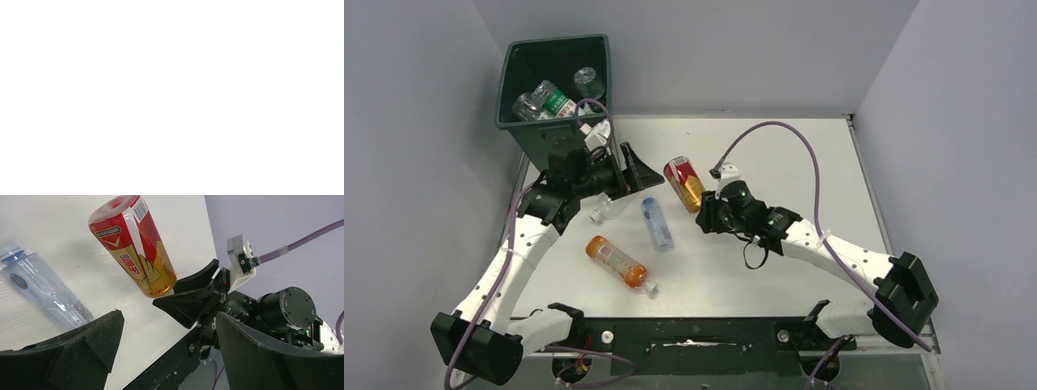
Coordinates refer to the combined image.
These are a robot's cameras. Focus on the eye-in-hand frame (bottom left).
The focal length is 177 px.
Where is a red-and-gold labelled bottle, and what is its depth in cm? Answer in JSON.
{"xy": [134, 248], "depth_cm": 21.4}
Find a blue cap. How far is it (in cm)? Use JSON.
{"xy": [11, 252], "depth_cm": 25.5}
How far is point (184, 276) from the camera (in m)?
0.616
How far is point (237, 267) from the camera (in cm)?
23.8
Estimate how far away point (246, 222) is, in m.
0.718
